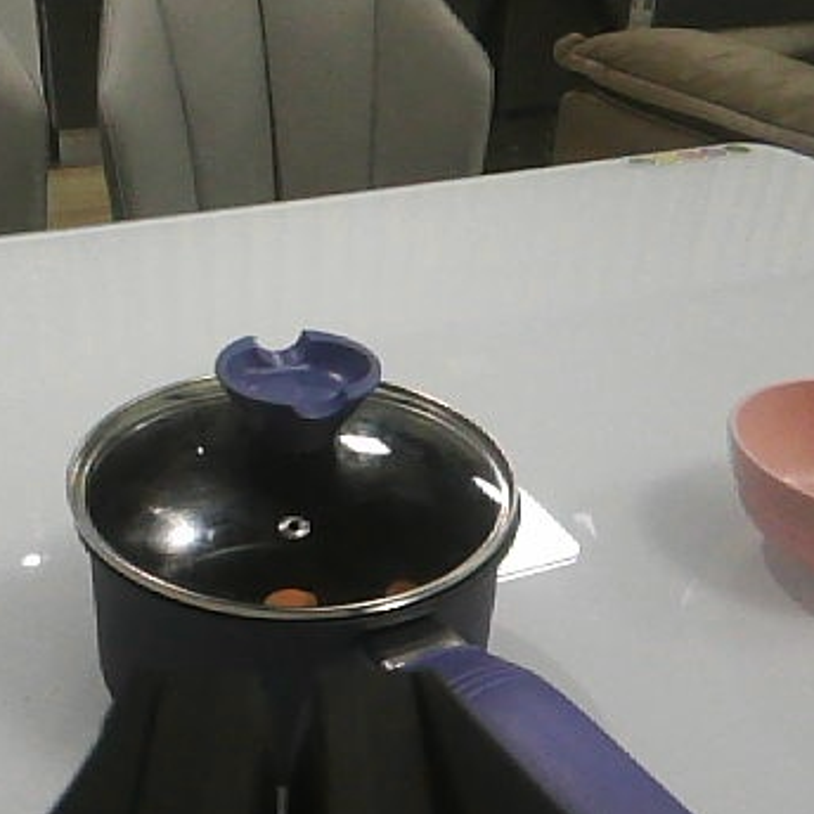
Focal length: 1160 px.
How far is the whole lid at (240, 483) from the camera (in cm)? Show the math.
Actual size ~ 16.8 cm
Edges: (72, 503), (500, 453)
Apparent size = sqrt((500 - 72)**2 + (503 - 453)**2) = 431 px
Distance from the camera = focal length * actual size / apparent size = 1160 * 16.8 / 431 = 45.2 cm
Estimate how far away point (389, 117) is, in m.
1.406
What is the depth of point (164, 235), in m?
0.910
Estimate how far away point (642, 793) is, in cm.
30.9
